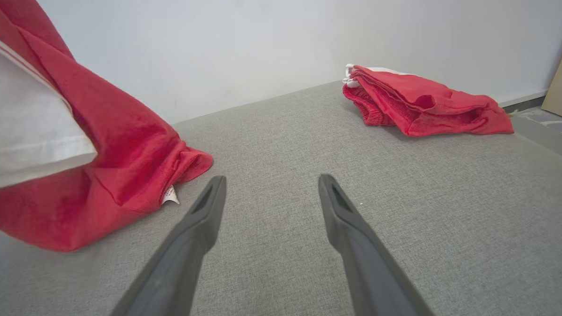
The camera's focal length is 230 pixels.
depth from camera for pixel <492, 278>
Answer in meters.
Close to 0.142 meters.
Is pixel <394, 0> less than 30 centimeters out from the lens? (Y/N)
N.
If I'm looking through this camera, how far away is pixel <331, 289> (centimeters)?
It's roughly 15.4 centimeters from the lens.
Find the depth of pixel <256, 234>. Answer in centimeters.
Roughly 19.7 centimeters from the viewpoint.
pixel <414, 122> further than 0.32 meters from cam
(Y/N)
N.
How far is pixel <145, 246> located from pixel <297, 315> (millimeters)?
Best guess: 152 millimeters.
